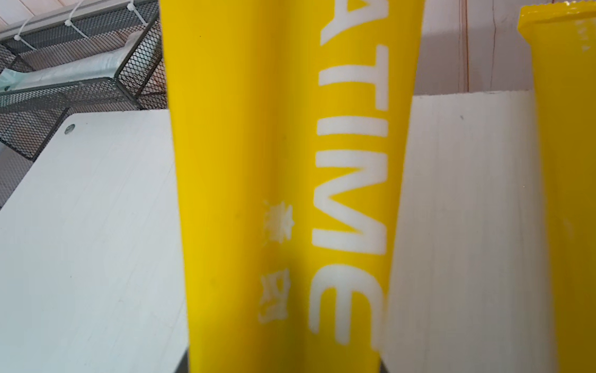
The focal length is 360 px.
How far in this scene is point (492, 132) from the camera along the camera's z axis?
174mm

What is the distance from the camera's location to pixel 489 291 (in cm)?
14.6

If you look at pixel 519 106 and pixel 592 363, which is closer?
pixel 592 363

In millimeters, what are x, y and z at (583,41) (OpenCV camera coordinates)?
(119, -58, 152)

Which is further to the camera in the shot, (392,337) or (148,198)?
(148,198)

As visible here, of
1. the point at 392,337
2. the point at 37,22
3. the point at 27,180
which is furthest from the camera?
the point at 37,22

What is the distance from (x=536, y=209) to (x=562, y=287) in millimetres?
38

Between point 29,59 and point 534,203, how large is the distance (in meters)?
0.58

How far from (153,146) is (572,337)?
250 mm

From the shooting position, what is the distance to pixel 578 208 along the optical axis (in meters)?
0.13

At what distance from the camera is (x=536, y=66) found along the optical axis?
16.5cm

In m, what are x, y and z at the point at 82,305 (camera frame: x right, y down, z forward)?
(-0.129, 0.065, 0.213)

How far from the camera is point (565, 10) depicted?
0.17 m

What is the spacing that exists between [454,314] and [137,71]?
0.28 meters

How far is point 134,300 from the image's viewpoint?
20.2 cm

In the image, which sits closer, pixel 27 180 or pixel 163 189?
pixel 163 189

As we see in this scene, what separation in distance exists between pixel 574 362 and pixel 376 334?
8.8 centimetres

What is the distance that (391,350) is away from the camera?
14.8 cm

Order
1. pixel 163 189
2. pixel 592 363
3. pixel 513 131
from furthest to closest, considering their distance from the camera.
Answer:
pixel 163 189 → pixel 513 131 → pixel 592 363

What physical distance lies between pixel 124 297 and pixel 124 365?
0.03m

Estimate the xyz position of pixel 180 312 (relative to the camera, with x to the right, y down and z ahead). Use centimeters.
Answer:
(-6.1, 5.9, 18.8)

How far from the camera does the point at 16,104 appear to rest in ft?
1.22

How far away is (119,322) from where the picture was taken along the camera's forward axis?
0.650 feet
